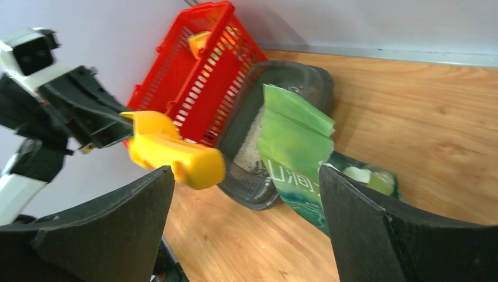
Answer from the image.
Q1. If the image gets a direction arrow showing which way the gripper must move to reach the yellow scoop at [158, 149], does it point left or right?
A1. left

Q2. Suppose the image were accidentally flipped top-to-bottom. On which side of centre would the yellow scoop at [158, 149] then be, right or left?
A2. left

